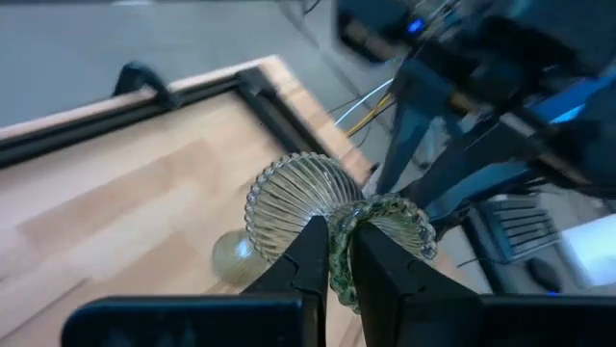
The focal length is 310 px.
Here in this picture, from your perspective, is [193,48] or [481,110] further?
[193,48]

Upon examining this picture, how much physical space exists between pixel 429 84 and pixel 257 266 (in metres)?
0.299

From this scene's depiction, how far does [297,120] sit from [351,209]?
47.5 centimetres

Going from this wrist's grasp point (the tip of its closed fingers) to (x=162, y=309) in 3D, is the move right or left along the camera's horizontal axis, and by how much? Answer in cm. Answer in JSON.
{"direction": "left", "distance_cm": 2.7}

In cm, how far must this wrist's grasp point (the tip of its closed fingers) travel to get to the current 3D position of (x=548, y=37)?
11.8

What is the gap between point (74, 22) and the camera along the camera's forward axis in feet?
4.581

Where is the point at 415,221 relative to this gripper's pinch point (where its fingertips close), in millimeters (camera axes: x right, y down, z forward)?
(28, -3, 5)

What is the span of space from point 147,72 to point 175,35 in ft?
5.269

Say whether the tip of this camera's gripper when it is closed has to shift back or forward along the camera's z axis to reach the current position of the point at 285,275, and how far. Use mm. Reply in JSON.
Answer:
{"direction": "back", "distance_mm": 44}

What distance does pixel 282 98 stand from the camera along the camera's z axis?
0.576 metres

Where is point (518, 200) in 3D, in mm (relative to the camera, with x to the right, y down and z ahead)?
(569, 68, 846)

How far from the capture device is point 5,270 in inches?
10.08

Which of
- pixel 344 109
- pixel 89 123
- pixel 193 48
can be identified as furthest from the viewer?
pixel 344 109

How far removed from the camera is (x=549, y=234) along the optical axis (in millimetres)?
878

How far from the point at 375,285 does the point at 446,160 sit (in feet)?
0.449

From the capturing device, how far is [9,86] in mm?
1112

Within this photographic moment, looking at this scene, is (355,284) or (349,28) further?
(349,28)

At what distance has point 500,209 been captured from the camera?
0.740 metres

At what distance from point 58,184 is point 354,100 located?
98.78 inches

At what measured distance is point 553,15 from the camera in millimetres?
119

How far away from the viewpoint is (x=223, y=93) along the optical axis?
515mm

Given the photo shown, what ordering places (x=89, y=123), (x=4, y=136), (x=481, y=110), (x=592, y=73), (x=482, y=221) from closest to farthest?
(x=592, y=73), (x=481, y=110), (x=4, y=136), (x=89, y=123), (x=482, y=221)

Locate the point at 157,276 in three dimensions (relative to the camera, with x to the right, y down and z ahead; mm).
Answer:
(-160, 104, 322)

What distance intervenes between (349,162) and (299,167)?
1.608ft

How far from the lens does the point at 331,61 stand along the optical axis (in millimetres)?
2745

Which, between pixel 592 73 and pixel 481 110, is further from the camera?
pixel 481 110

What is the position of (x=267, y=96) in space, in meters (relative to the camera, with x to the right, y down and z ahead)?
(-0.078, -0.142, 0.559)
